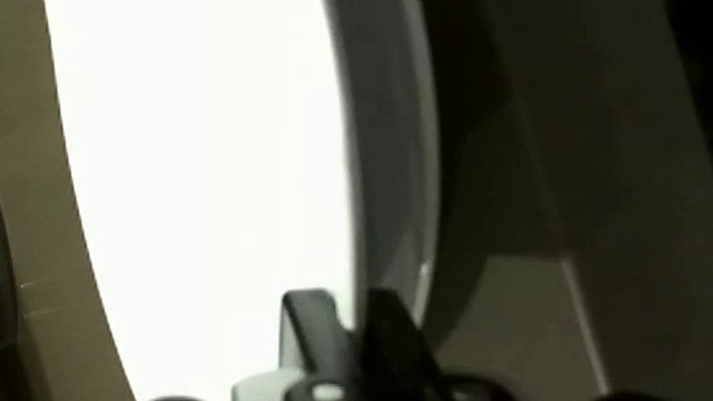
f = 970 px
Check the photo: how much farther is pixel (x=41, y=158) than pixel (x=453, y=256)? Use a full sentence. With pixel (x=453, y=256) set to zero depth, pixel (x=41, y=158) sits at 25.1 centimetres.
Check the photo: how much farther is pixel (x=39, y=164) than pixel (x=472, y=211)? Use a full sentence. With pixel (x=472, y=211) set to zero depth, pixel (x=39, y=164) sits at 26.7 centimetres.
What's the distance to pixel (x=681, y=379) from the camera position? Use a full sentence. The camera sees pixel (x=681, y=379) at a depth of 19.2 centimetres.
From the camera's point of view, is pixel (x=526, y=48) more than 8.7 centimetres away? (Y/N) Y
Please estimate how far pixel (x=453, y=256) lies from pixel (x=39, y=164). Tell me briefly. Straight-line distance, pixel (x=453, y=256) to pixel (x=39, y=164): 31.5 centimetres.
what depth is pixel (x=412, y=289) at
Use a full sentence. The z-distance from the camera to pixel (x=412, y=289) is 18.1 centimetres.
